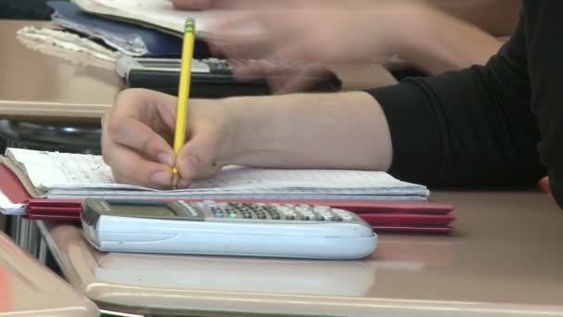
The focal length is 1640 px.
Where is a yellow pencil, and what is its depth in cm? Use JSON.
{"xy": [183, 92], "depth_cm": 118.2}
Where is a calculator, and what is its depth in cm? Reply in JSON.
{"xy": [225, 229], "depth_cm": 99.4}
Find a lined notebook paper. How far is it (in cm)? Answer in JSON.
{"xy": [224, 185], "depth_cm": 115.5}
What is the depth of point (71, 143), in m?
1.484
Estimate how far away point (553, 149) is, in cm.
104.9
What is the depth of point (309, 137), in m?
1.257
